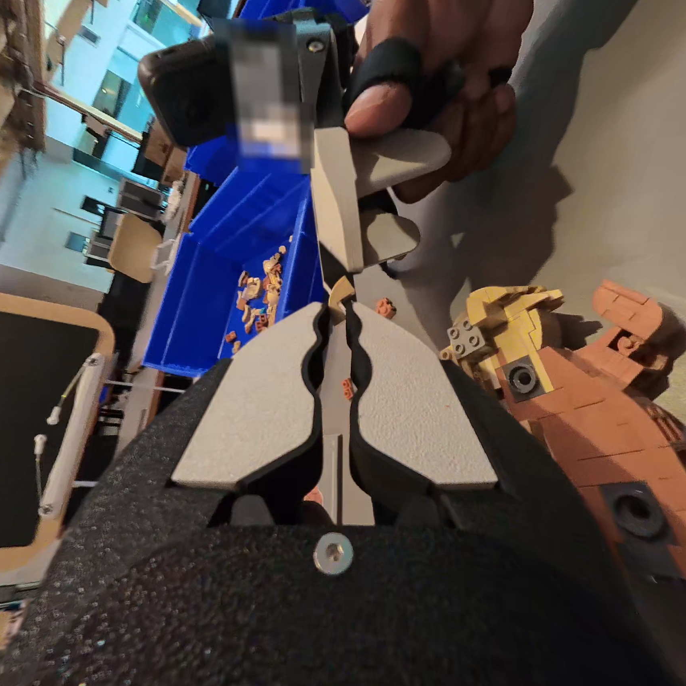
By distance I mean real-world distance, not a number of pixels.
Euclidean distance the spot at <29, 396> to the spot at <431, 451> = 57.0 centimeters.
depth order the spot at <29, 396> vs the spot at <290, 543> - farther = The spot at <29, 396>.
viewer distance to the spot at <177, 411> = 7.7 centimeters.
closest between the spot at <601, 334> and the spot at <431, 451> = The spot at <431, 451>.
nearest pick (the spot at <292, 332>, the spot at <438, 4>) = The spot at <292, 332>.
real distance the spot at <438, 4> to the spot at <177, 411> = 19.2 centimeters.
